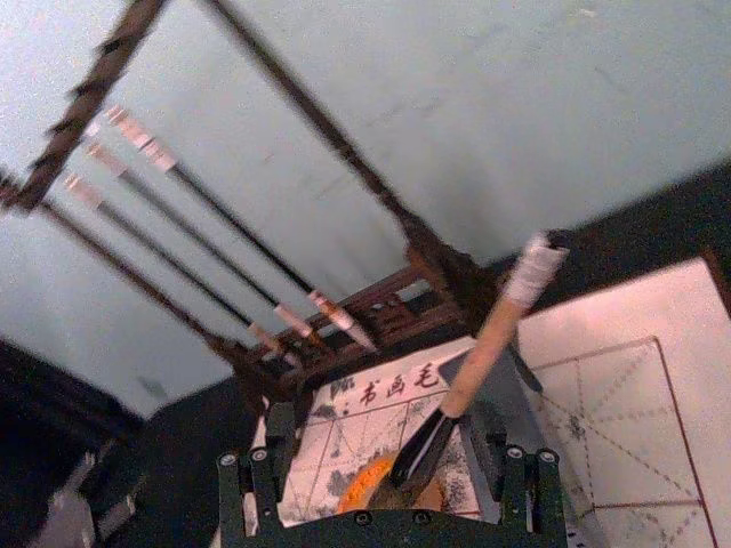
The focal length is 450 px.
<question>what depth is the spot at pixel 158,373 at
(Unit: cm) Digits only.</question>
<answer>82.4</answer>
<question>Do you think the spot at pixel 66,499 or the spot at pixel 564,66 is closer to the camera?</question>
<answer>spot at pixel 564,66</answer>
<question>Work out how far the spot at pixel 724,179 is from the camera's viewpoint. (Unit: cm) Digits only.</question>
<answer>32.6</answer>
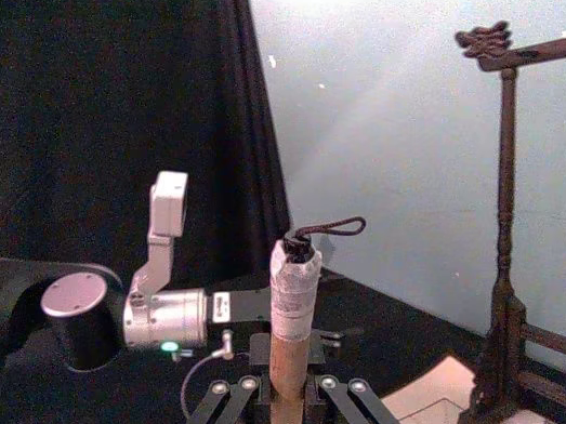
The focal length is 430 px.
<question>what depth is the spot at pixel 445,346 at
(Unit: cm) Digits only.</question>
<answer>56.9</answer>
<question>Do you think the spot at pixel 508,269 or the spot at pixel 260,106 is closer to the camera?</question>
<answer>spot at pixel 508,269</answer>
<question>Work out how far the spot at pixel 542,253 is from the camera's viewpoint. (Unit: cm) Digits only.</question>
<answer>49.0</answer>
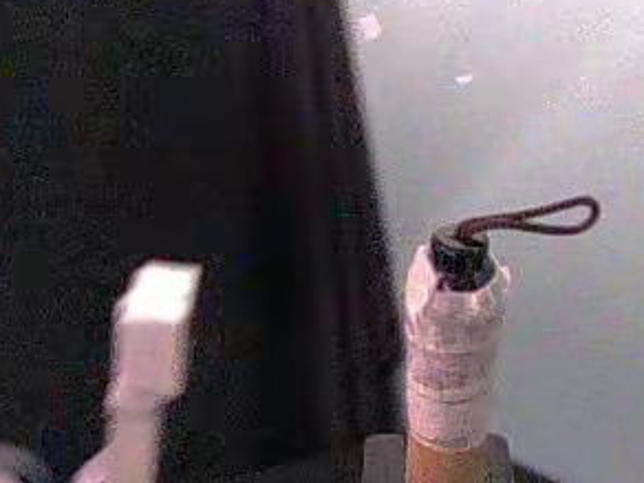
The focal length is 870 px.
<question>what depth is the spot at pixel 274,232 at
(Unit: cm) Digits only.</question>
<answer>102.2</answer>
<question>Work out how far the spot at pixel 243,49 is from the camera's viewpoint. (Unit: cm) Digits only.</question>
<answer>100.0</answer>
